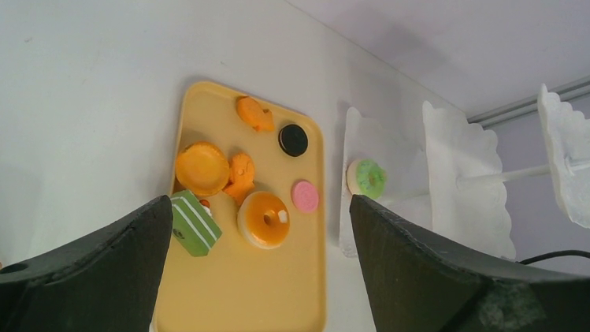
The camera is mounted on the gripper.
(1) Which direction, left or right, do you sweep the pink round near 303,192 to get it closer to the gripper, as the camera sees it?
Solution: left
(2) If you rotated this photo by 180 degrees, would the pink round near 303,192 be the higher of the two, compared with the black round near 291,133?
Solution: yes
